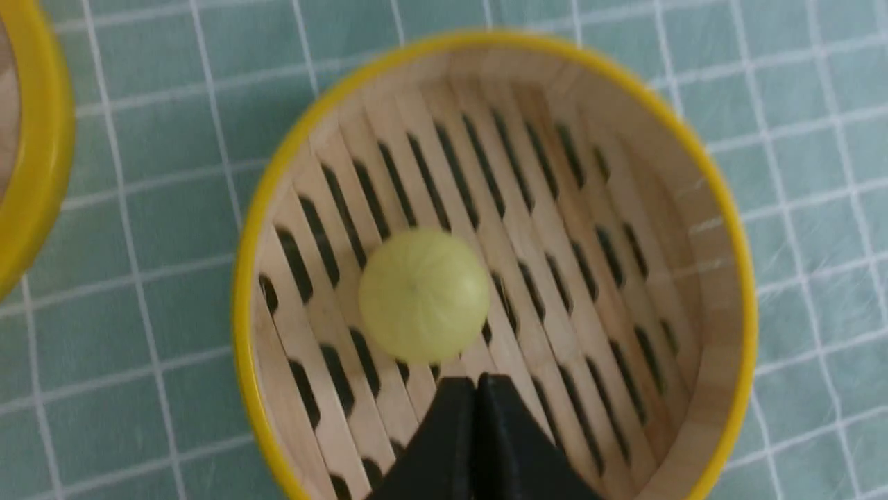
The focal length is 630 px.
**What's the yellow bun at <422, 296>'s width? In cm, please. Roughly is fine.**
6 cm.

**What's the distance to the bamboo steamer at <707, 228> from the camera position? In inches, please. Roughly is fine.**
11 in.

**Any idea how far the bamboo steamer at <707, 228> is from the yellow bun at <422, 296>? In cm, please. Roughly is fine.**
14 cm.

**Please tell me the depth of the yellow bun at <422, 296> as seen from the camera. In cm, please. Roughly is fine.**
25 cm.

